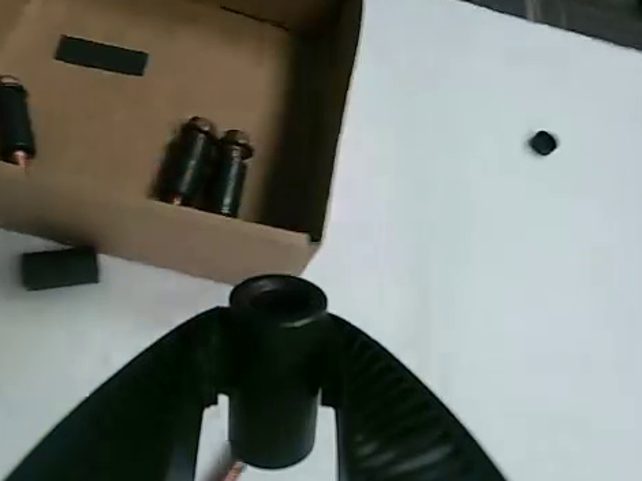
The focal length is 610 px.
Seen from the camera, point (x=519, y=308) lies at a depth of 34.6 cm.
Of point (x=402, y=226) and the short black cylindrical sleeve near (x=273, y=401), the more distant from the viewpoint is point (x=402, y=226).
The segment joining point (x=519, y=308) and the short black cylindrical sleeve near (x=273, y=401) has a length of 24.8 cm.
